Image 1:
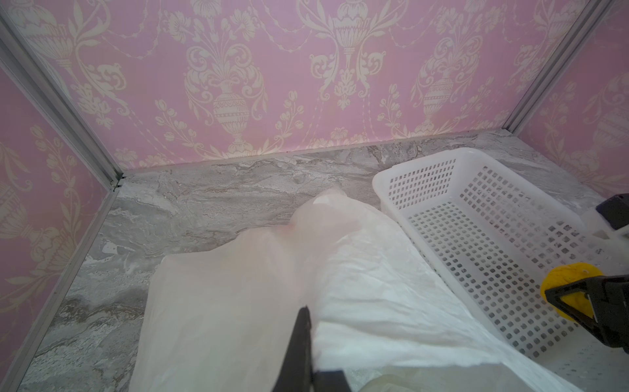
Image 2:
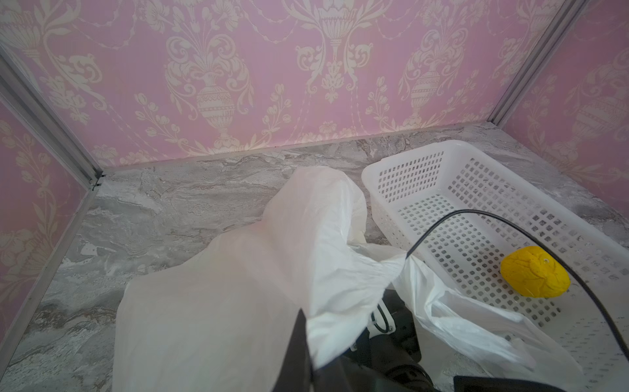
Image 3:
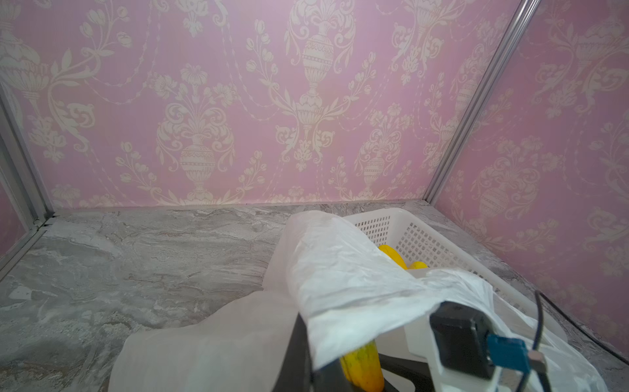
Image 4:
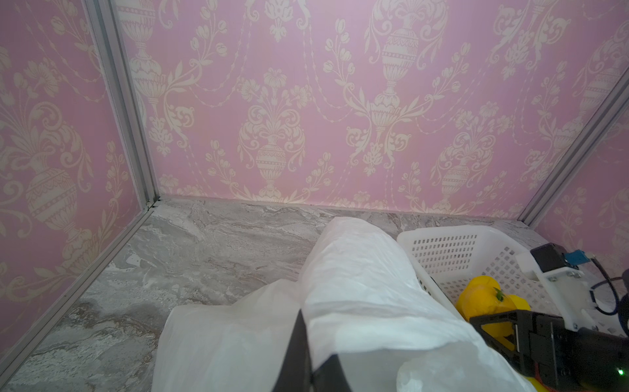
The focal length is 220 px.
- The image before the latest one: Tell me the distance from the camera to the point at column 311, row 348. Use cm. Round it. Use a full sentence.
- The distance between the camera and the point at column 311, row 348 comes out to 7 centimeters.
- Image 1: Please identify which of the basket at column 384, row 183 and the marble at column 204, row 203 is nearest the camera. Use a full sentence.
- Comparing the basket at column 384, row 183 with the marble at column 204, row 203, the nearer to the camera is the basket.
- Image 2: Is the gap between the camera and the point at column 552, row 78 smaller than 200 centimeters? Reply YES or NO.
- YES
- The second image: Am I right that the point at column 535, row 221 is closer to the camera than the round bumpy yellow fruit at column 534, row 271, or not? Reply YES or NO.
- NO
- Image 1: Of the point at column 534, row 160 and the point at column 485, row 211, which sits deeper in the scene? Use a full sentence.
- Ranking the point at column 534, row 160 and the point at column 485, row 211 by depth, the farther comes out as the point at column 534, row 160.
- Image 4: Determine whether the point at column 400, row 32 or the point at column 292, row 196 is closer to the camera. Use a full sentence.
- The nearer to the camera, of the point at column 400, row 32 and the point at column 292, row 196, is the point at column 400, row 32.
